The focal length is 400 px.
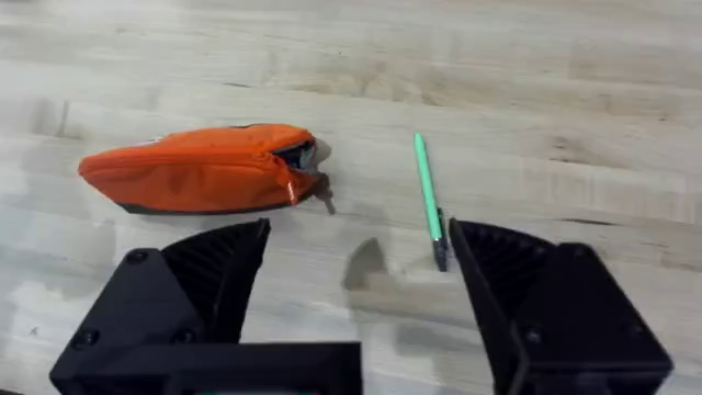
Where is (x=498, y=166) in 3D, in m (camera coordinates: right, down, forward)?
(0.148, -0.027, 0.417)

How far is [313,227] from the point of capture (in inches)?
16.93

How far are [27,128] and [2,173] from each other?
0.202 ft

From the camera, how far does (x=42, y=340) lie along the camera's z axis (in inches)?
17.54

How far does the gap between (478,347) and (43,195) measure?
519 millimetres

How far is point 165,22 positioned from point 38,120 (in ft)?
0.645

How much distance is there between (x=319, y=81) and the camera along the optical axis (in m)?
0.457

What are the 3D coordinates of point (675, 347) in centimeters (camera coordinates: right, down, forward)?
(29.4, 14.3, 36.9)

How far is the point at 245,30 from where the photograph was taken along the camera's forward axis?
0.480m

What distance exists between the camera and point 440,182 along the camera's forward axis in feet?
1.382

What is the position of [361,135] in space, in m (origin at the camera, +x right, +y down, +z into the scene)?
(0.006, -0.062, 0.441)

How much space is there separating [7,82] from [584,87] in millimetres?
688

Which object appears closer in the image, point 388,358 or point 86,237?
point 388,358

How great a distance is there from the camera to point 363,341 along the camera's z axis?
0.404m

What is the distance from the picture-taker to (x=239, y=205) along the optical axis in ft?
1.341

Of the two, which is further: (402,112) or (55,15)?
(55,15)

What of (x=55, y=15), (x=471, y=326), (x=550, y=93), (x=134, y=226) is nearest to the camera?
(x=471, y=326)

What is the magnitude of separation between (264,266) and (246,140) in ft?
0.461

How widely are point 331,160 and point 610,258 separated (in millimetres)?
295

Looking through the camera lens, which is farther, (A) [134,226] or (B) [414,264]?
(A) [134,226]

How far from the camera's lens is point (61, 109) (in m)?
0.493

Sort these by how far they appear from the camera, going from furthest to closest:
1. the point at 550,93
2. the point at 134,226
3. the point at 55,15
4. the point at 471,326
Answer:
1. the point at 55,15
2. the point at 134,226
3. the point at 550,93
4. the point at 471,326

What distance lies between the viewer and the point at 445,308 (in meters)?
0.400
